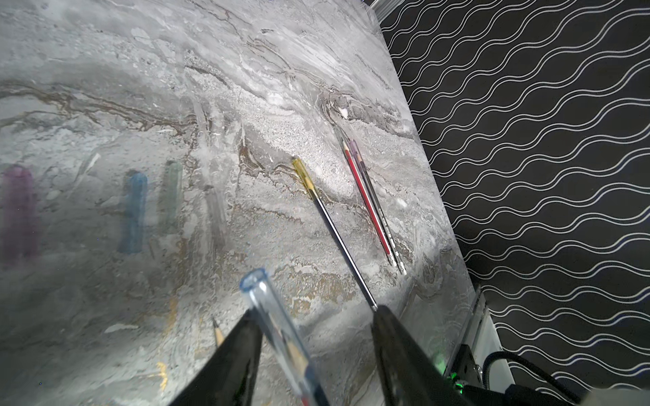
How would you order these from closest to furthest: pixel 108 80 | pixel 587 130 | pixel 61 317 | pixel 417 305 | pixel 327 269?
pixel 61 317, pixel 108 80, pixel 327 269, pixel 417 305, pixel 587 130

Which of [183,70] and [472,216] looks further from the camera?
[472,216]

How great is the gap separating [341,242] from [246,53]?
0.22 meters

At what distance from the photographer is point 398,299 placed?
1.018 ft

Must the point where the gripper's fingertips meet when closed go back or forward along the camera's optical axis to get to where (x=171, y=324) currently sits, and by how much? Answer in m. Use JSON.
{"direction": "forward", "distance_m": 0.046}

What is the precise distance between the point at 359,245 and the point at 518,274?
44.3 cm

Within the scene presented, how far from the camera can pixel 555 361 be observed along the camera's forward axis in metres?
0.46

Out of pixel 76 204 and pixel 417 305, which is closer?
pixel 76 204

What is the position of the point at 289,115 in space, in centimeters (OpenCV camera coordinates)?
(-3.5, -8.4, 26.8)

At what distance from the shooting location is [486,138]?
19.81 inches

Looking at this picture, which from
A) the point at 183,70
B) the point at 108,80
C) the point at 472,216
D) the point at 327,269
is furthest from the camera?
the point at 472,216

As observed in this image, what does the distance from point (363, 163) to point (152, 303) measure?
0.898ft

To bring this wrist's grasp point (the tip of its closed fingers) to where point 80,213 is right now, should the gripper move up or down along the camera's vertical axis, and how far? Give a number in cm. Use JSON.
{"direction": "up", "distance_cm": 3.9}

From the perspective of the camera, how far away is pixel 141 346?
0.13 m

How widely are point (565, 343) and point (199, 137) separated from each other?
71.7cm

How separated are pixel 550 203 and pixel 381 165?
13.95 inches

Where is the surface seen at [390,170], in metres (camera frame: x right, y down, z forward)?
(0.124, -0.037, 0.400)

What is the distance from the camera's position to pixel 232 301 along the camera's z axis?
16.9 centimetres

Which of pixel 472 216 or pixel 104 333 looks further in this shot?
pixel 472 216

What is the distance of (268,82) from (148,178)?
0.16m

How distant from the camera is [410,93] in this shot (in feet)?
2.02

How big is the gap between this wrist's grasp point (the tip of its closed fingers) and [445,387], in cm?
5.0

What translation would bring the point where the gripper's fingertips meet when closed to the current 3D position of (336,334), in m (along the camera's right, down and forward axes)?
(0.016, 0.081, 0.129)

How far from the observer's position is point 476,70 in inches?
19.85

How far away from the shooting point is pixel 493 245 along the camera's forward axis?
20.29 inches

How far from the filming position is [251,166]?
8.37 inches

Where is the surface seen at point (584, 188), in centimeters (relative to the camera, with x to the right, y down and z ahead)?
(47.6, -0.5, 40.8)
